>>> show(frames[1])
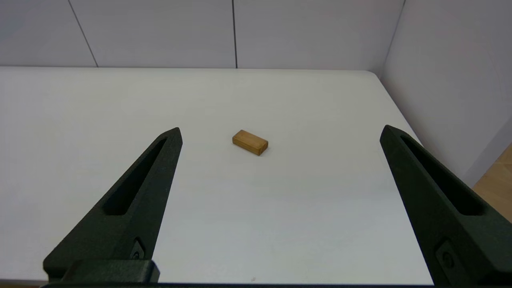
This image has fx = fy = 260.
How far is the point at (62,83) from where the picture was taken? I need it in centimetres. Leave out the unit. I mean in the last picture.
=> 66.6
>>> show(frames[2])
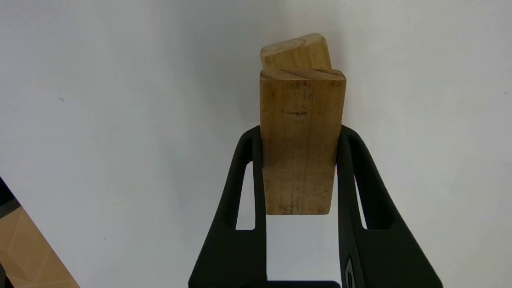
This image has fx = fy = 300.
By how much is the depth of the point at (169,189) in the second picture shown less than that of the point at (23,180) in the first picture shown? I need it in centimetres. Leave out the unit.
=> 17.6
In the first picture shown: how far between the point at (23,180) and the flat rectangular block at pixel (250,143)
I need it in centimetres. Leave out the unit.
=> 36.1
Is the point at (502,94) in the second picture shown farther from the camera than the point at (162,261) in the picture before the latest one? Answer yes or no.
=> No.
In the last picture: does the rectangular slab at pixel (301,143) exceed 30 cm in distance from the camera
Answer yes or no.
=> No.
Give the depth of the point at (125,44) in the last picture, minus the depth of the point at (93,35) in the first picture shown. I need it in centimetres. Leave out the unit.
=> -47.0
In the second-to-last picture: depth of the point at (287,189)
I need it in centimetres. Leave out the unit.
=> 38.3
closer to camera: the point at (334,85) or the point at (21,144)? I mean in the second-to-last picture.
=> point at (21,144)
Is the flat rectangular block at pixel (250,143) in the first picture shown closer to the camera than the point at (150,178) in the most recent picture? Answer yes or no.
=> No.
